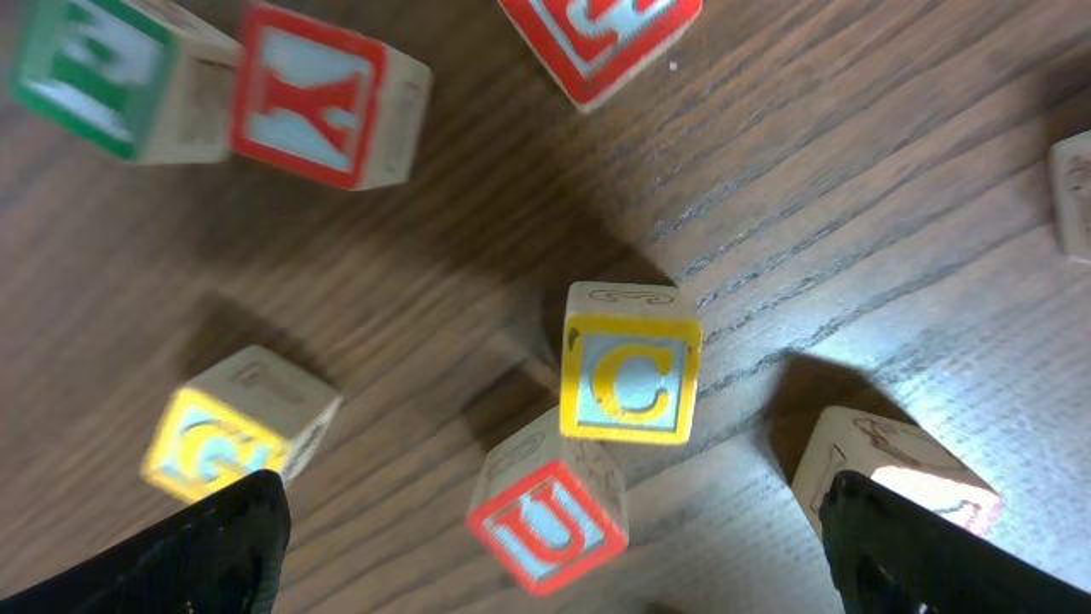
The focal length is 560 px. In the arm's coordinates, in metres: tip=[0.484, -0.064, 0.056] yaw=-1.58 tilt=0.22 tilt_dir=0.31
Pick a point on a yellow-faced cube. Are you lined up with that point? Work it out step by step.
Yellow-faced cube: pixel (631, 355)
Spot straight below the gripper: (555, 422)
Error right in the picture ≈ 0.017 m
Error up in the picture ≈ 0.017 m
Picture right, in the arm's axes = (cos(yaw), sin(yaw)) = (cos(-1.58), sin(-1.58)) = (-0.009, -1.000)
Picture up, in the arm's axes = (-sin(yaw), cos(yaw)) = (1.000, -0.009)
Move = error right * picture right + error up * picture up = 0.017 * (-0.009, -1.000) + 0.017 * (1.000, -0.009) = (0.017, -0.017) m
Goal = tip + move = (0.484, -0.064) + (0.017, -0.017) = (0.501, -0.081) m
Length of the move = sqrt(0.017^2 + (-0.017)^2) = 0.024 m
Lined up (within 0.02 m)? 0.024 >= 0.02, so no
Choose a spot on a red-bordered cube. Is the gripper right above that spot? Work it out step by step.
Red-bordered cube: pixel (597, 40)
Spot straight below the gripper: (555, 422)
Error right in the picture ≈ 0.007 m
Error up in the picture ≈ 0.080 m
Picture right, in the arm's axes = (cos(yaw), sin(yaw)) = (cos(-1.58), sin(-1.58)) = (-0.009, -1.000)
Picture up, in the arm's axes = (-sin(yaw), cos(yaw)) = (1.000, -0.009)
Move = error right * picture right + error up * picture up = 0.007 * (-0.009, -1.000) + 0.080 * (1.000, -0.009) = (0.080, -0.008) m
Goal = tip + move = (0.484, -0.064) + (0.080, -0.008) = (0.564, -0.072) m
Length of the move = sqrt(0.080^2 + (-0.008)^2) = 0.080 m
Lined up (within 0.02 m)? 0.080 >= 0.02, so no
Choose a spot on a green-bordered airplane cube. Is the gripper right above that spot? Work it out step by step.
Green-bordered airplane cube: pixel (123, 65)
Spot straight below the gripper: (555, 422)
Error right in the picture ≈ -0.089 m
Error up in the picture ≈ 0.076 m
Picture right, in the arm's axes = (cos(yaw), sin(yaw)) = (cos(-1.58), sin(-1.58)) = (-0.009, -1.000)
Picture up, in the arm's axes = (-sin(yaw), cos(yaw)) = (1.000, -0.009)
Move = error right * picture right + error up * picture up = -0.089 * (-0.009, -1.000) + 0.076 * (1.000, -0.009) = (0.077, 0.088) m
Goal = tip + move = (0.484, -0.064) + (0.077, 0.088) = (0.561, 0.024) m
Length of the move = sqrt(0.077^2 + 0.088^2) = 0.117 m
Lined up (within 0.02 m)? 0.117 >= 0.02, so no
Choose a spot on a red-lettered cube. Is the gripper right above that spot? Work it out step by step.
Red-lettered cube: pixel (331, 96)
Spot straight below the gripper: (555, 422)
Error right in the picture ≈ -0.046 m
Error up in the picture ≈ 0.070 m
Picture right, in the arm's axes = (cos(yaw), sin(yaw)) = (cos(-1.58), sin(-1.58)) = (-0.009, -1.000)
Picture up, in the arm's axes = (-sin(yaw), cos(yaw)) = (1.000, -0.009)
Move = error right * picture right + error up * picture up = -0.046 * (-0.009, -1.000) + 0.070 * (1.000, -0.009) = (0.070, 0.045) m
Goal = tip + move = (0.484, -0.064) + (0.070, 0.045) = (0.554, -0.019) m
Length of the move = sqrt(0.070^2 + 0.045^2) = 0.083 m
Lined up (within 0.02 m)? 0.083 >= 0.02, so no
